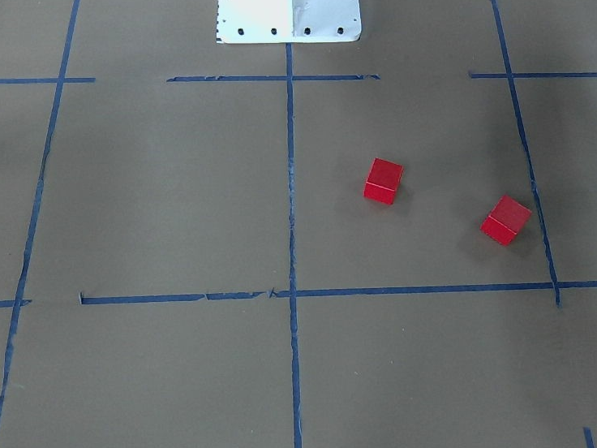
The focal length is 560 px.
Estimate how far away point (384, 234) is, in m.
0.881
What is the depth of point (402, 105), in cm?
98.6
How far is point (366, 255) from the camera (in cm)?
87.0
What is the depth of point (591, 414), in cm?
78.2
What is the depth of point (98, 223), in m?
0.869
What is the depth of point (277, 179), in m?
0.912
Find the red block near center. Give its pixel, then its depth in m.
(383, 182), 0.863 m
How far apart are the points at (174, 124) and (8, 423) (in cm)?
50.8
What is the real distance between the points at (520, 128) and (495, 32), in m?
0.217
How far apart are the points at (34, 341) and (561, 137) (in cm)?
89.6
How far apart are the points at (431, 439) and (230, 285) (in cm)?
35.8
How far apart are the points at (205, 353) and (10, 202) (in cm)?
40.1
